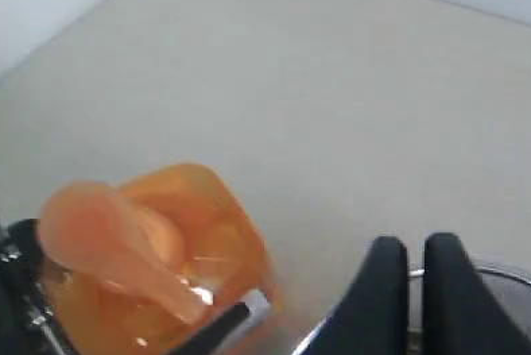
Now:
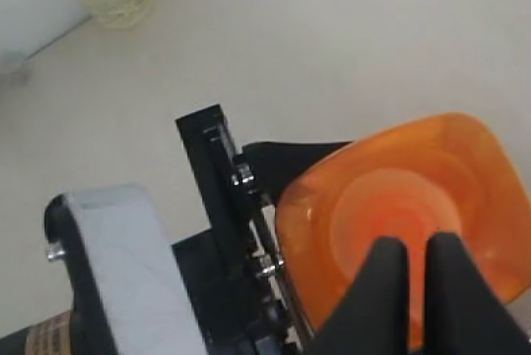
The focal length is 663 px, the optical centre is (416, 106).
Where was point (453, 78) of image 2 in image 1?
[239, 159]
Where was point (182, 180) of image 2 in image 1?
out of view
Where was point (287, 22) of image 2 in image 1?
[82, 140]
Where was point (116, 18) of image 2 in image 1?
out of view
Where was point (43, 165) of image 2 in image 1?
out of view
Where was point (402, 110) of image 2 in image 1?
hidden
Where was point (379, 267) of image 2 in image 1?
on the gripper
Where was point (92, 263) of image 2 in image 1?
out of view
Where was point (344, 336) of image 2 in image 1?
on the gripper
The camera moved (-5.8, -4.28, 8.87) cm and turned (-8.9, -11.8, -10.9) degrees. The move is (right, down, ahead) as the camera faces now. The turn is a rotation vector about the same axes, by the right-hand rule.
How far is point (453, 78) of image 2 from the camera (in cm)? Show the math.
Same point in image 1: (239, 159)
Lens distortion: small
Without the rotation = (239, 159) rotated by (8.9, 11.8, 10.9) degrees = (382, 35)
Shift in x = 382 - 453 = -71 px
Pixels from centre = 382 - 416 = -34 px
Depth = (focal length * move right - pixels from centre * move ahead) / shift = (663 * (-5.8) - (-34) * 8.87) / (-71) = (-3845.4 - (-301.58)) / (-71) = -3543.82 / (-71) = 49.9 cm
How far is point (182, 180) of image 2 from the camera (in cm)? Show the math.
Same point in image 1: out of view, so can't triangulate
Estimated depth ~ 51.9 cm
